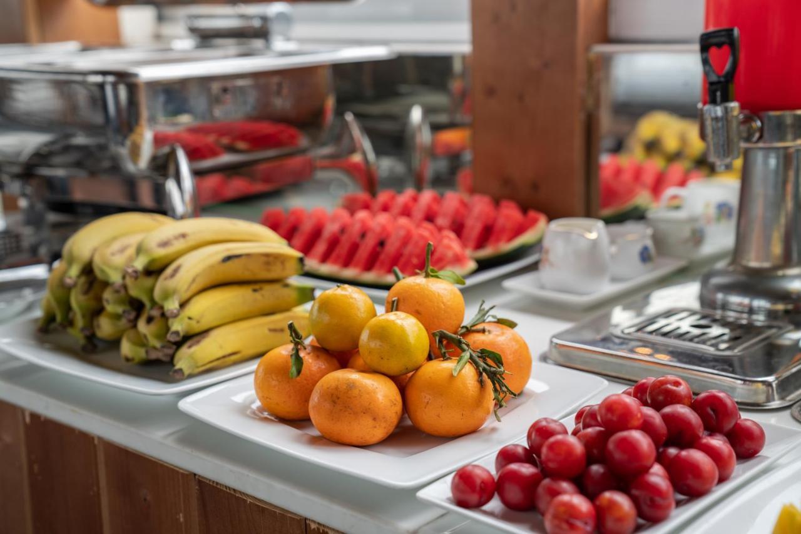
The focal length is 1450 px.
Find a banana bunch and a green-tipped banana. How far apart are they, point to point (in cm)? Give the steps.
Banana bunch: at (179, 289), depth ≈ 132.2 cm
Green-tipped banana: at (193, 239), depth ≈ 138.4 cm
Gap in the image plane ≈ 4.7 cm
Depth gap = 138.4 - 132.2 = 6.2 cm
Total distance = sqrt(gap in the image plane^2 + depth gap^2) = sqrt(4.7^2 + 6.2^2) = 7.8 cm
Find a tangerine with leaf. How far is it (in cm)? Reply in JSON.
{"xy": [430, 299], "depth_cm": 122.2}
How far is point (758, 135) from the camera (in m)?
1.397
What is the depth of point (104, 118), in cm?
161.6
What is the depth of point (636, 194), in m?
1.854
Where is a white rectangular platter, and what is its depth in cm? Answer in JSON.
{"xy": [405, 442], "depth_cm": 117.8}
